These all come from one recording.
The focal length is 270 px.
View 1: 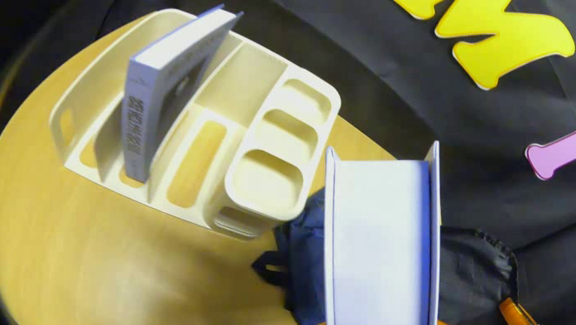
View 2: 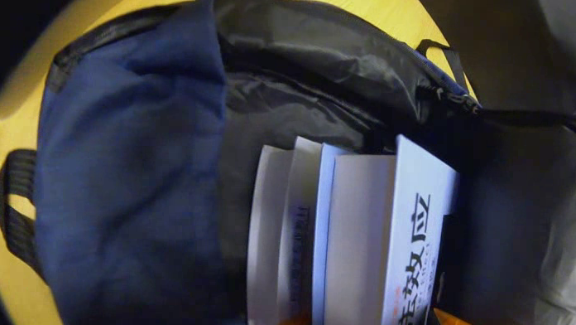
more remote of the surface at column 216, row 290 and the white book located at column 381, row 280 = surface at column 216, row 290
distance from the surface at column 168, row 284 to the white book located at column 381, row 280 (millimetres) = 107
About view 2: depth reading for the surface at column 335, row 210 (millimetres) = 88
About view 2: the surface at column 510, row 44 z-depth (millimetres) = 262
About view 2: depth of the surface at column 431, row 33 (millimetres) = 322
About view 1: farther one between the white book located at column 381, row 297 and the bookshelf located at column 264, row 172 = bookshelf
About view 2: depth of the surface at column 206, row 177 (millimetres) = 131
